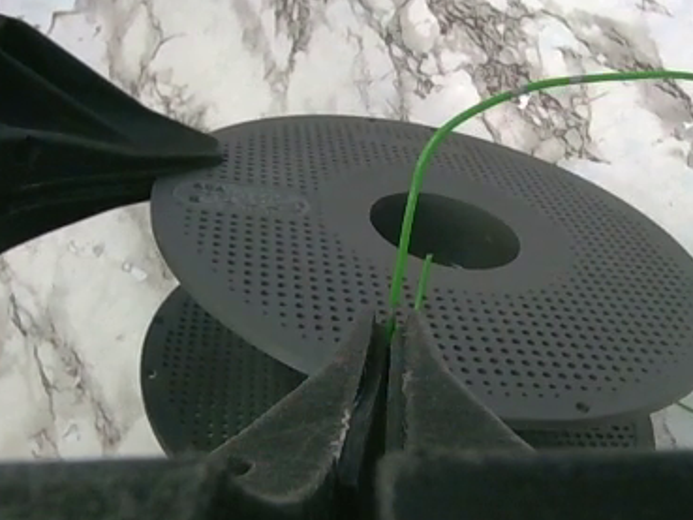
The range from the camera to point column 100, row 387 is 44.1 centimetres.
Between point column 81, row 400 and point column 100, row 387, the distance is 1.3 centimetres.
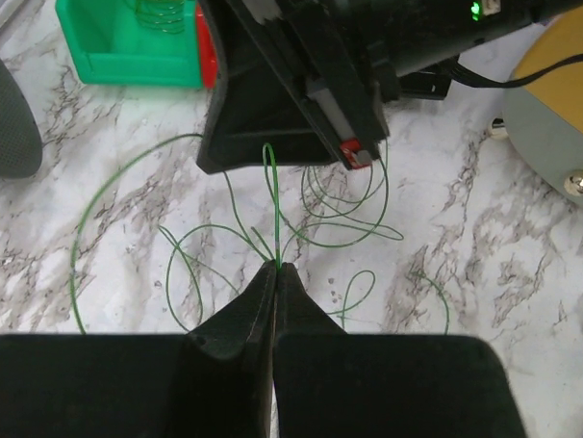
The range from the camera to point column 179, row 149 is 39.1 centimetres.
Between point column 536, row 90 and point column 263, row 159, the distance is 24.8 centimetres.
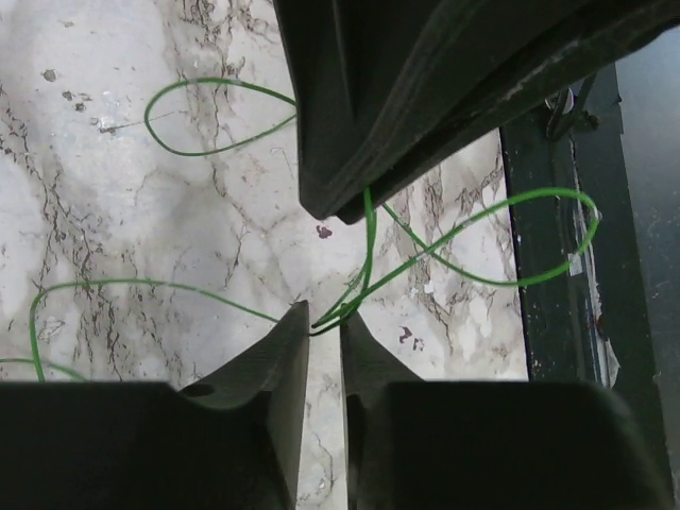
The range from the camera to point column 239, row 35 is 23.7 centimetres.
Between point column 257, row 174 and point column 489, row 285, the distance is 16.8 centimetres.
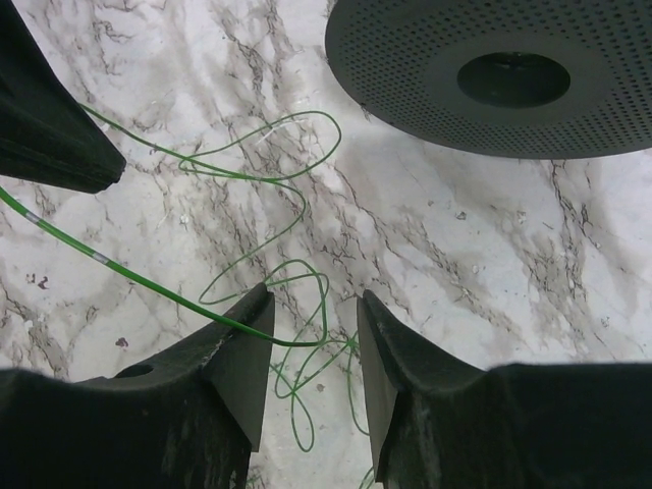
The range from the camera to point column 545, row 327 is 29.4 centimetres.
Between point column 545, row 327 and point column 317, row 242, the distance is 18.1 centimetres.
